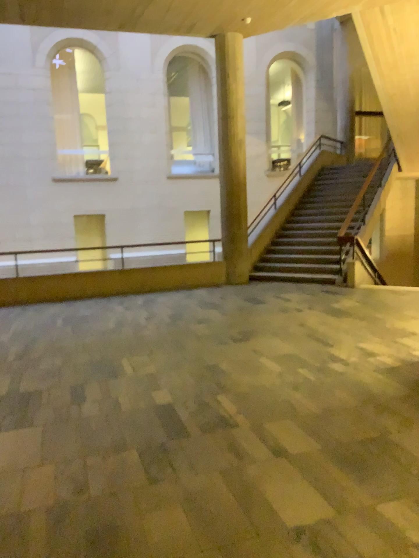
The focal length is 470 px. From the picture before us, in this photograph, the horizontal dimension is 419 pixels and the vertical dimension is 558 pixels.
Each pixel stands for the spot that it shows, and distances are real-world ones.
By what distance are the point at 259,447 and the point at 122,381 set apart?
1.65 meters

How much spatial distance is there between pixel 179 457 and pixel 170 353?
2.07 m

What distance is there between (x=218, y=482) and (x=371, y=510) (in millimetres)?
811

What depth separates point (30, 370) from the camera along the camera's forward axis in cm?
450

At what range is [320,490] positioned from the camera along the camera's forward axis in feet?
8.25

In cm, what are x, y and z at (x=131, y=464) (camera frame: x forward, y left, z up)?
(285, 47, -117)

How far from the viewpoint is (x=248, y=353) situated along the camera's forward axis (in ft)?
16.0

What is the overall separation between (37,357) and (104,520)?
2.82 m

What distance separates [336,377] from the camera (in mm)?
4152

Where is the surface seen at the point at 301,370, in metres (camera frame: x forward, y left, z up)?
(4.35, -0.86, -0.91)

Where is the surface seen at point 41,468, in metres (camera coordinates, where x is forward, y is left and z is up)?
(2.82, 1.01, -1.19)

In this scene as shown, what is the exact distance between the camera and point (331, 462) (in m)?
2.78

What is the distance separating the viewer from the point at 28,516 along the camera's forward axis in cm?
238

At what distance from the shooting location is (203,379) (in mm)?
4203

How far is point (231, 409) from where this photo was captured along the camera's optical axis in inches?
140

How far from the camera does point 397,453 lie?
285 cm
